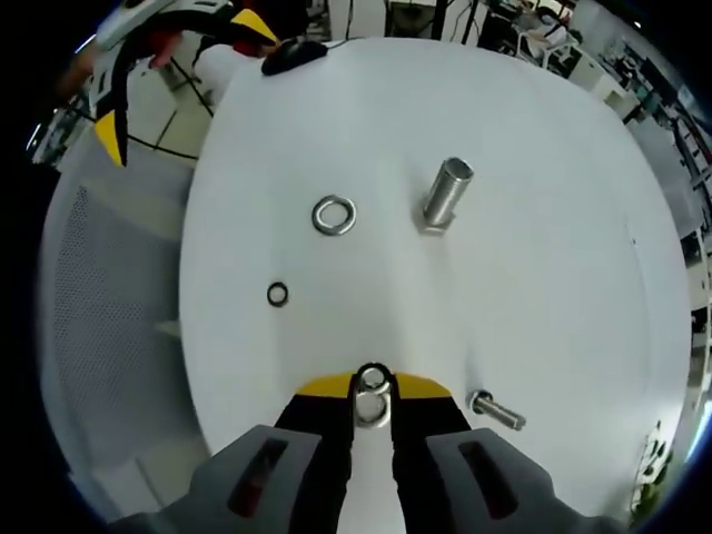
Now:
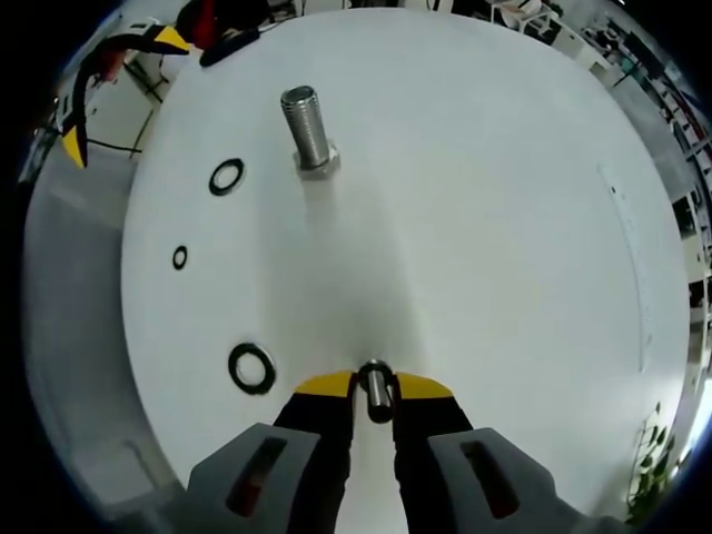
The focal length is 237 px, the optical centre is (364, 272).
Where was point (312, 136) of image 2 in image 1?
[447, 203]
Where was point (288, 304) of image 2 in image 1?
[407, 351]
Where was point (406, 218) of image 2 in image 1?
[500, 280]
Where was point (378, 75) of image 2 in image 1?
[463, 127]
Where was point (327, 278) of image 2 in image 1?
[442, 330]
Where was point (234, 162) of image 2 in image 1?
[339, 202]
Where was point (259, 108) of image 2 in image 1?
[353, 140]
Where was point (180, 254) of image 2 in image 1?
[278, 290]
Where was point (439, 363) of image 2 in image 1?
[514, 394]
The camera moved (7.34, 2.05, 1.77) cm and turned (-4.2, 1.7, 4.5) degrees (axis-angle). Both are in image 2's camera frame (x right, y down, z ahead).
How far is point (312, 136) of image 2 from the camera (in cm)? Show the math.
In image 1: (447, 203)
Lens distortion: too large to triangulate
Depth by eye ≈ 11.6 cm
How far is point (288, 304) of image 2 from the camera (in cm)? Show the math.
In image 1: (407, 351)
Lens distortion: small
With the camera's turn undone = (407, 351) rotated by (4.2, -1.7, -4.5) degrees = (404, 329)
Shift in x = 404 - 288 = 116 px
Pixels from centre = 404 - 364 = 40 px
Depth = (focal length · move right - pixels from centre · move ahead) / shift = (237 · 7.34 - 40 · 1.77) / 116 = (1739.58 - 70.8) / 116 = 1668.78 / 116 = 14.4 cm
